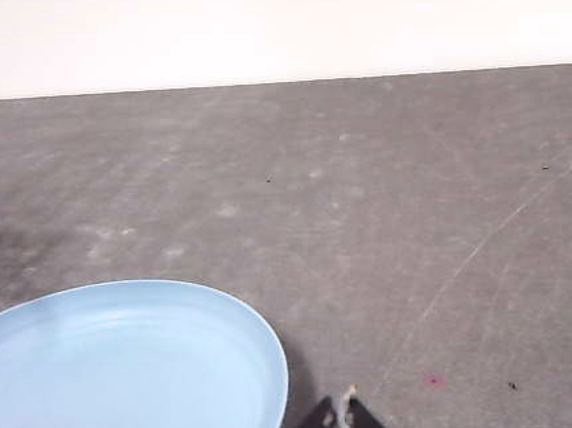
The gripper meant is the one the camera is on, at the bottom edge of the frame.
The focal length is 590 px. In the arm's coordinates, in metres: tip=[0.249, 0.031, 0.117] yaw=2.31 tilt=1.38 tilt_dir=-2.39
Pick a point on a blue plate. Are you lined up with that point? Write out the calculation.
Blue plate: pixel (79, 418)
Where the gripper would land if it went straight down: below the picture
Offset right in the picture ≈ -0.131 m
Offset up in the picture ≈ 0.115 m
Picture right, in the arm's axes = (cos(yaw), sin(yaw)) = (cos(2.31), sin(2.31)) = (-0.674, 0.739)
Picture up, in the arm's axes = (-sin(yaw), cos(yaw)) = (-0.739, -0.674)
Move = offset right × picture right + offset up × picture up = -0.131 × (-0.674, 0.739) + 0.115 × (-0.739, -0.674) = (0.003, -0.174) m
Target = tip + move = (0.249, 0.031) + (0.003, -0.174) = (0.252, -0.143) m
Distance to move = √(0.003² + (-0.174)²) = 0.174 m
Lined up (within 0.02 m)? 0.174 ≥ 0.02, so no
